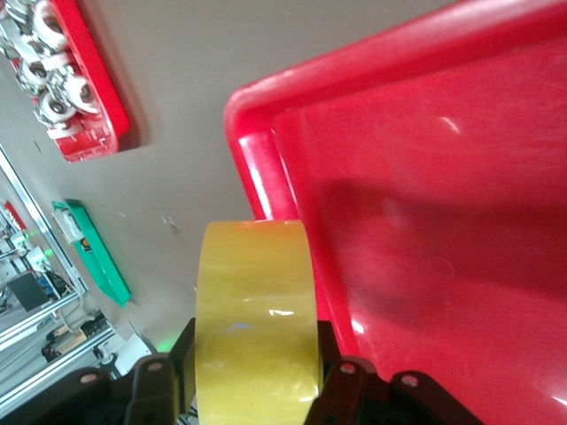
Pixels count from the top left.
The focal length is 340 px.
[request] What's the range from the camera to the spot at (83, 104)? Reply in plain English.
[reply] The spot at (83, 104) appears at a camera distance of 16.1in.
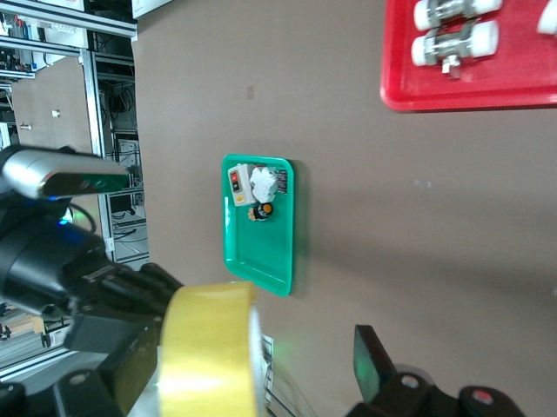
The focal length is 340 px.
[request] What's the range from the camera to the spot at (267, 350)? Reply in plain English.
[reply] The spot at (267, 350) appears at a camera distance of 37.2in.
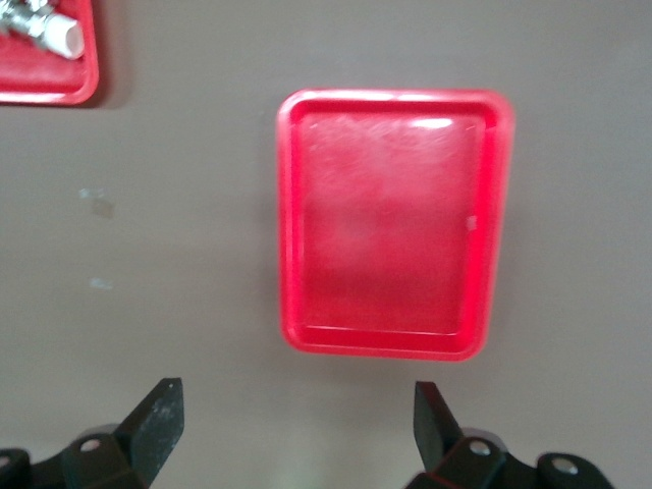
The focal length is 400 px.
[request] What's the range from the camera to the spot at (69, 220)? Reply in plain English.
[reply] The spot at (69, 220) appears at a camera distance of 21.7in.
